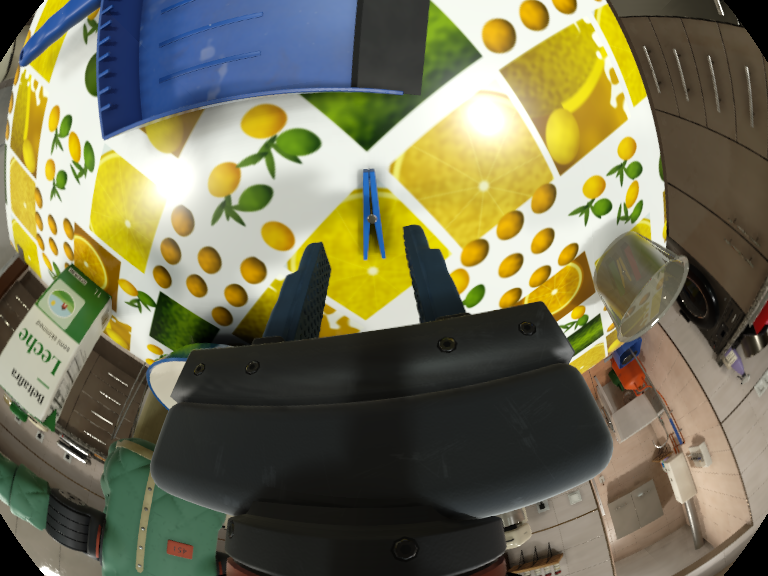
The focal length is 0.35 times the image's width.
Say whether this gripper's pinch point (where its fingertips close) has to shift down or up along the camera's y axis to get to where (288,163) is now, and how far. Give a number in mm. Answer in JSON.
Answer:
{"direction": "up", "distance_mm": 66}

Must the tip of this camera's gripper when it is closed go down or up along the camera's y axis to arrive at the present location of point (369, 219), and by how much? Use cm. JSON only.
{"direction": "up", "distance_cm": 2.8}

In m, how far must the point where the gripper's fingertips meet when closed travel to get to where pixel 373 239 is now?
0.066

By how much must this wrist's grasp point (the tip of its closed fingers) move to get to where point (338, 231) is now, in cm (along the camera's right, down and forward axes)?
(-2.5, -2.2, 5.7)

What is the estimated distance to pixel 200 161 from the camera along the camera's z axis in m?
0.154

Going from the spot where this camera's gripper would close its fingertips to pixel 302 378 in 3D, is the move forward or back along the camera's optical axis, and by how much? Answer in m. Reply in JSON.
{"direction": "back", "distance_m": 0.092}

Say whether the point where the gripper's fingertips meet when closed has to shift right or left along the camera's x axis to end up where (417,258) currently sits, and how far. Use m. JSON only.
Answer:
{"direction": "right", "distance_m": 0.025}

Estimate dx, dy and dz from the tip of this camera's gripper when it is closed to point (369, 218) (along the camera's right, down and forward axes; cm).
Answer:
(0.0, -2.8, 4.1)

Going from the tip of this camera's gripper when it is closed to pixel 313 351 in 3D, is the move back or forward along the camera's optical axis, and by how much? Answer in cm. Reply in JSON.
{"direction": "back", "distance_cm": 8.5}

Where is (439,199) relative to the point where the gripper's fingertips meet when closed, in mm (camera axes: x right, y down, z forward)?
(53, -46, 46)

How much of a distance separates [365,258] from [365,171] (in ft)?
0.231

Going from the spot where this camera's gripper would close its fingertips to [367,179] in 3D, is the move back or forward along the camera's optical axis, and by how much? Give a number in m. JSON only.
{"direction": "forward", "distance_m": 0.022}

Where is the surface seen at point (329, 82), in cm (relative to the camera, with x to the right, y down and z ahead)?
(-3.4, -13.0, 13.2)

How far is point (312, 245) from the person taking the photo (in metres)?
0.142

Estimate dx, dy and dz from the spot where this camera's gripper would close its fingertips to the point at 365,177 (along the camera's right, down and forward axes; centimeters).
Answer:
(-0.2, -5.3, 2.1)

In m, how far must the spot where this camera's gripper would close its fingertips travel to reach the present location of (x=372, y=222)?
0.050

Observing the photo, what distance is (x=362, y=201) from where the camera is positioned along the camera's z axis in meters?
0.193

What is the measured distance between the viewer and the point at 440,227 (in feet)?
0.696
